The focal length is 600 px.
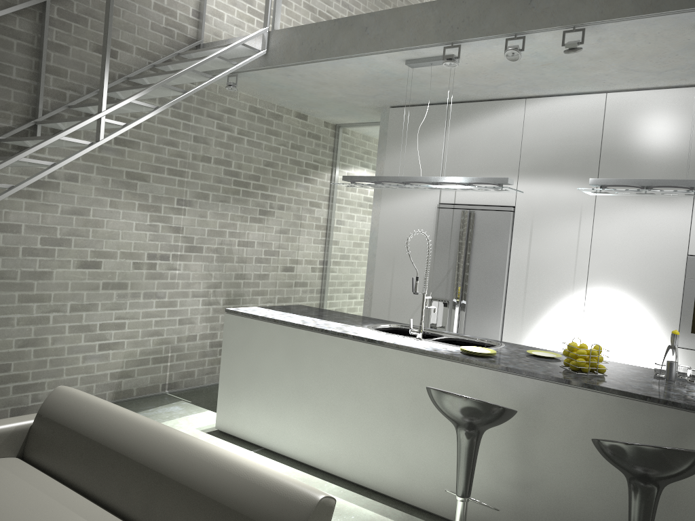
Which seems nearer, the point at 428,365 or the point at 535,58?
the point at 428,365

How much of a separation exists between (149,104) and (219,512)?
306cm

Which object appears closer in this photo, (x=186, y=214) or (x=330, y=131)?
(x=186, y=214)

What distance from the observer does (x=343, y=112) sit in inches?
261

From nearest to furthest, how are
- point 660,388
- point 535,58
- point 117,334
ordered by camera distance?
1. point 660,388
2. point 535,58
3. point 117,334

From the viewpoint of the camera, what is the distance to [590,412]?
308 cm

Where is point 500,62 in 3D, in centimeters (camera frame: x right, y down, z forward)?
(112, -145, 440)

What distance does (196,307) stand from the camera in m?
5.90

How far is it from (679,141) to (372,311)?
3.14 m

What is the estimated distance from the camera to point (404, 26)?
4.29 meters

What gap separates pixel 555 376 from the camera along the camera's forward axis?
10.5 feet

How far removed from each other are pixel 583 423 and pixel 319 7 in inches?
220

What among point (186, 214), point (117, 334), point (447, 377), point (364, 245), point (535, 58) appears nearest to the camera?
point (447, 377)

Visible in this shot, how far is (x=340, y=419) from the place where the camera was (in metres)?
4.03

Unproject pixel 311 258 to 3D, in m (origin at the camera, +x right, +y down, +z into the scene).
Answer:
(-0.44, -0.03, 7.23)

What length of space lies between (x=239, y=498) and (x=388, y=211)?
13.8ft

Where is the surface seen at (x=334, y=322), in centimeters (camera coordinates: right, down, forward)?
(-10, 46, 450)

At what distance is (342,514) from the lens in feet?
11.6

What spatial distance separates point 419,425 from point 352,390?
1.74 feet

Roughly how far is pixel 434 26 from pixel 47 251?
11.0 ft

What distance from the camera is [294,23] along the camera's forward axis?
21.8 ft

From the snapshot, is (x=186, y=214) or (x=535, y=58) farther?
(x=186, y=214)

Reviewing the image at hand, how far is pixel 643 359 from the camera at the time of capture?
467cm
